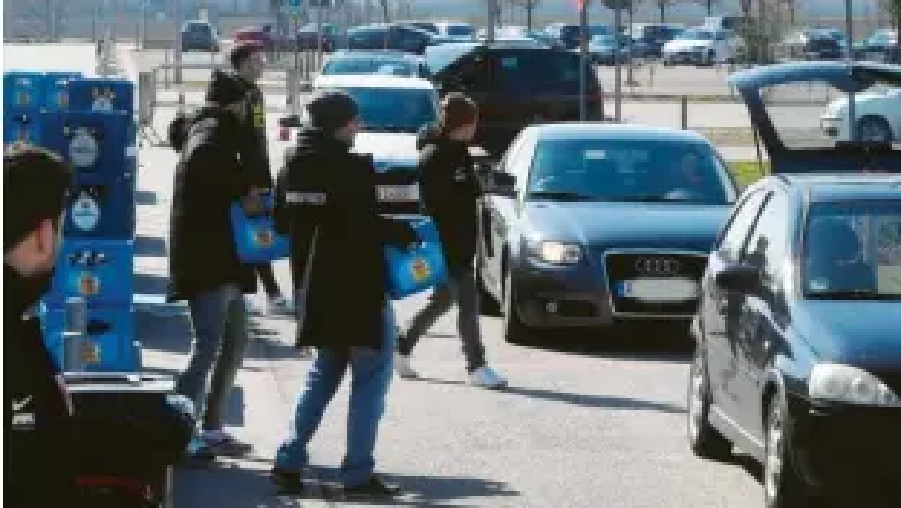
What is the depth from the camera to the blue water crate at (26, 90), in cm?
1960.9
